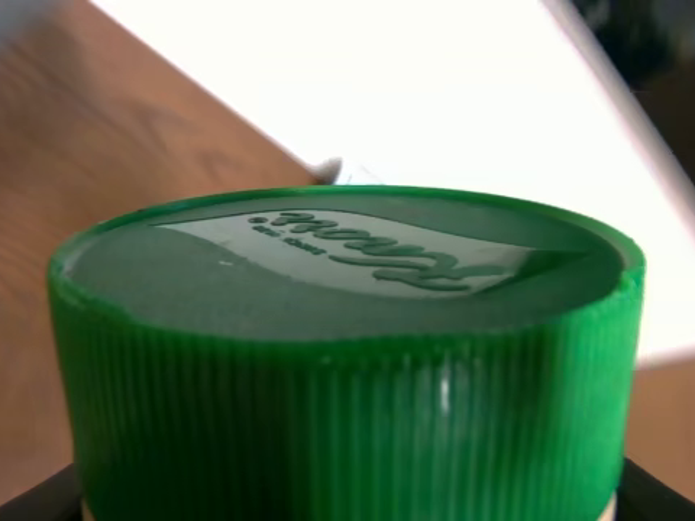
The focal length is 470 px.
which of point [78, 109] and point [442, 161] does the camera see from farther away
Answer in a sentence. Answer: That's point [442, 161].
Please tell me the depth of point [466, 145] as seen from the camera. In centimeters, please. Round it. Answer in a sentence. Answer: It's roughly 61 centimeters from the lens.
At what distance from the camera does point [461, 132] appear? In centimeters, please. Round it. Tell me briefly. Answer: About 59 centimeters.
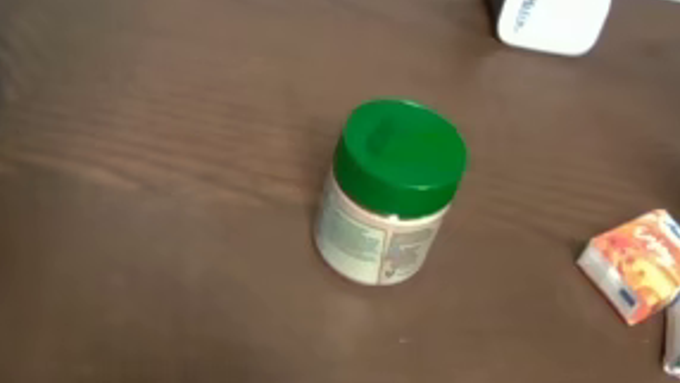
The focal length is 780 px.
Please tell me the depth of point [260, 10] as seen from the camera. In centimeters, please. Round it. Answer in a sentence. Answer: It's roughly 57 centimeters from the lens.
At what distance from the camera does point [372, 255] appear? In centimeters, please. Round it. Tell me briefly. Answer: About 40 centimeters.
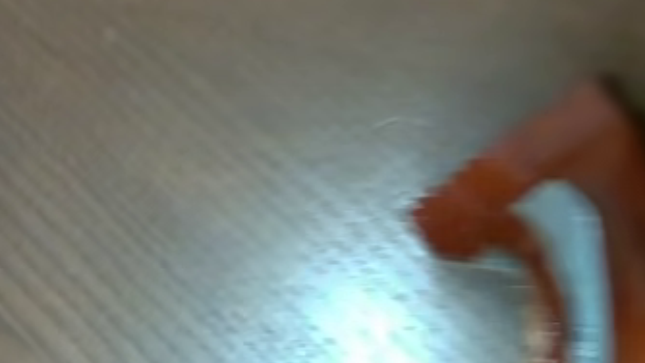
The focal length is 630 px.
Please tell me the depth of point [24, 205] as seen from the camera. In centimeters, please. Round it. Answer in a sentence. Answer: It's roughly 20 centimeters from the lens.
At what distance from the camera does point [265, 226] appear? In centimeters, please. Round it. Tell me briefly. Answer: About 16 centimeters.
